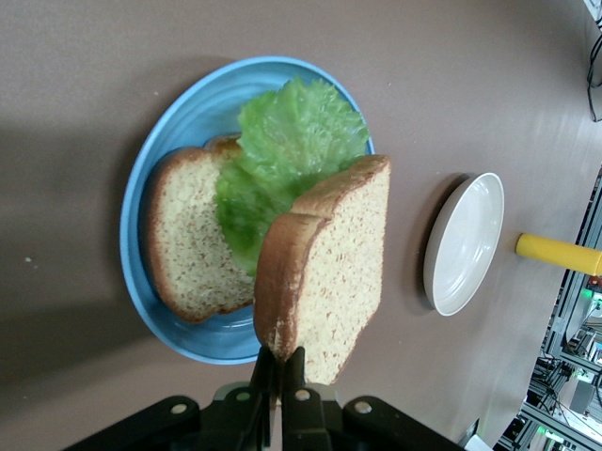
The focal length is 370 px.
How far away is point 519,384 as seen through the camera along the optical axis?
125.9 cm

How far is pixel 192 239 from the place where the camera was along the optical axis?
20.0 cm

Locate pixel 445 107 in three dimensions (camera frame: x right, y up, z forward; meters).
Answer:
(0.156, 0.135, 0.401)

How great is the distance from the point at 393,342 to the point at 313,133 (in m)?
0.365

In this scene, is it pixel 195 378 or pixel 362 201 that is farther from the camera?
pixel 195 378

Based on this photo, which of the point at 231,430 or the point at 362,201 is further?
the point at 362,201

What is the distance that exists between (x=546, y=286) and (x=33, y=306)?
1.301m

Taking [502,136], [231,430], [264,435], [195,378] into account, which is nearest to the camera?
[231,430]

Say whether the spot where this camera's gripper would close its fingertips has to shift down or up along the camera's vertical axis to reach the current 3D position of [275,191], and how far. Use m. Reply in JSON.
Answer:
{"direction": "up", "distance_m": 0.081}

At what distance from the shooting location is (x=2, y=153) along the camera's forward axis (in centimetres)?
15.5

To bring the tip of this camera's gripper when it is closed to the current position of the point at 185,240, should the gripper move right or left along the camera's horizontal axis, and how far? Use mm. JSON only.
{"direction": "left", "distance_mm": 54}

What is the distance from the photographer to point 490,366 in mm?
881

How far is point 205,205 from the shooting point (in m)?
0.200

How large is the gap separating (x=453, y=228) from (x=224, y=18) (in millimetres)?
392

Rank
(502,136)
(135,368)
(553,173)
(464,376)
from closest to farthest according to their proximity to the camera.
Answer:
(135,368) < (502,136) < (464,376) < (553,173)

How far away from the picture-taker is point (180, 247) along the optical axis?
7.75 inches

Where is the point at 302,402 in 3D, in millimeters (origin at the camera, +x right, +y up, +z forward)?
(-1, -54, 113)

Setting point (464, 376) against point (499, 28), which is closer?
point (499, 28)

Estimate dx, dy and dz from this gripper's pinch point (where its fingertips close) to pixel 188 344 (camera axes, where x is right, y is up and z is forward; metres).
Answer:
(-0.061, -0.009, 0.060)

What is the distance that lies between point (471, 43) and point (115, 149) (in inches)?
15.61

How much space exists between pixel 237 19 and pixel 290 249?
0.154 metres

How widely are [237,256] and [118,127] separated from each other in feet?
0.304

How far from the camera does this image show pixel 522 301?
0.942 metres

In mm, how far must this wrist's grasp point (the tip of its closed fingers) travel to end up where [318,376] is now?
18

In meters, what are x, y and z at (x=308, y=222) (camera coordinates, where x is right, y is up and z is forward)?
(0.001, 0.003, 0.144)

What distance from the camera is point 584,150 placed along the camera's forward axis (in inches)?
38.36

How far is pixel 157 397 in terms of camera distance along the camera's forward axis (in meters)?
0.242
